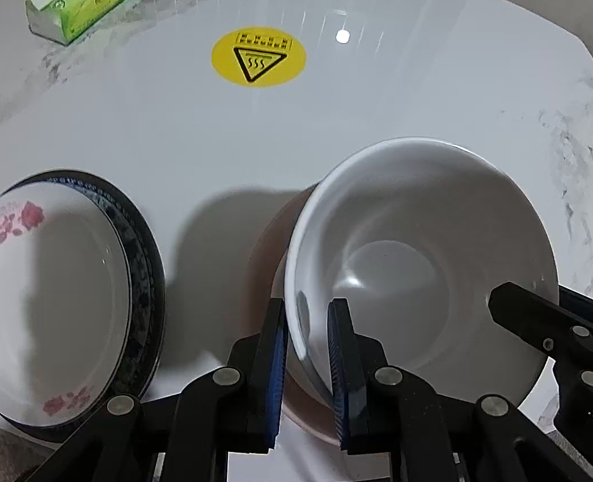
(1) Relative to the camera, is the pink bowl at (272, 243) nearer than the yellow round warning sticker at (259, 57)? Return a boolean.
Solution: True
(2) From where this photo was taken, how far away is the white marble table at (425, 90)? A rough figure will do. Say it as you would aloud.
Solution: Three hundred thirty-four millimetres.
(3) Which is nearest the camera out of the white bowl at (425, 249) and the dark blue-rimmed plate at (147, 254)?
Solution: The white bowl.
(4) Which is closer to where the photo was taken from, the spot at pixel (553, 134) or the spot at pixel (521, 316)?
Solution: The spot at pixel (521, 316).
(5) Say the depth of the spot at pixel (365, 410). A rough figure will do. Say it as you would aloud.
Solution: Seventy-two millimetres.
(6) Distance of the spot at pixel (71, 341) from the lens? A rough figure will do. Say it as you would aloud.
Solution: Two hundred three millimetres.
